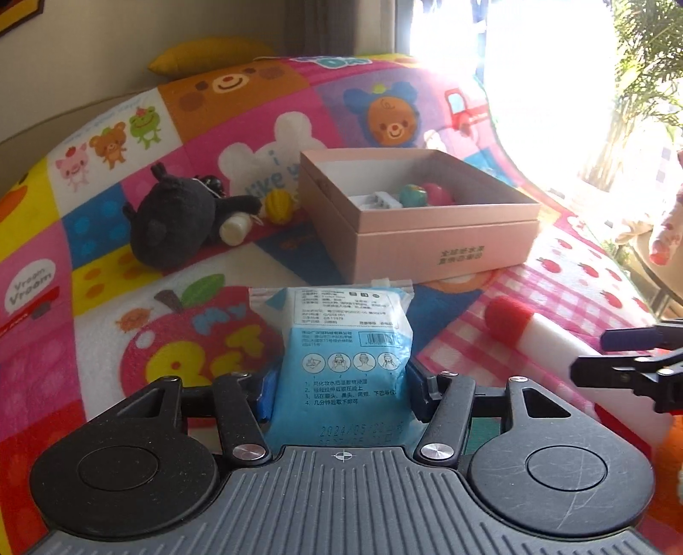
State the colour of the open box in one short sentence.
The open box is pink.

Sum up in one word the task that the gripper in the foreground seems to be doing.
Grasping

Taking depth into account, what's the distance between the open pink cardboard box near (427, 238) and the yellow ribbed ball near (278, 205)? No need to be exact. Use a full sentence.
The distance of the open pink cardboard box near (427, 238) from the yellow ribbed ball near (278, 205) is about 170 mm.

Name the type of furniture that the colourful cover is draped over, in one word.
Sofa

